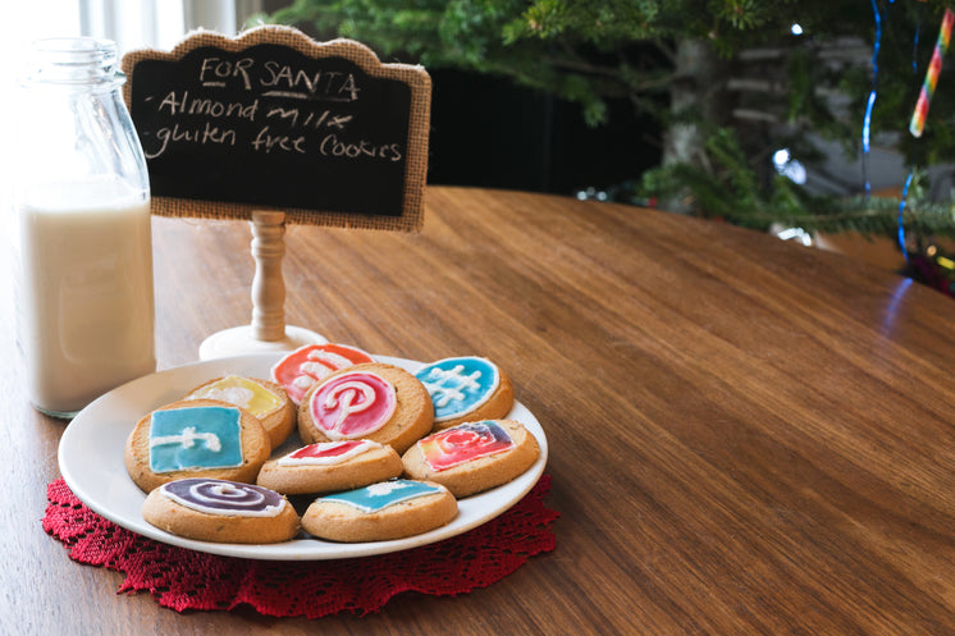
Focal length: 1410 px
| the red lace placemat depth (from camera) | 55 centimeters |
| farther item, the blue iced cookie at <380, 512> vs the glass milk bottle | The glass milk bottle |
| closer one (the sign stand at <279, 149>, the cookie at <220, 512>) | The cookie |
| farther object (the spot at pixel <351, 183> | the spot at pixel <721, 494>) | The spot at pixel <351, 183> |
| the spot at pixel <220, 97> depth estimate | 73 centimeters |
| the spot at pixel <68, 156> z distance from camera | 65 centimeters |
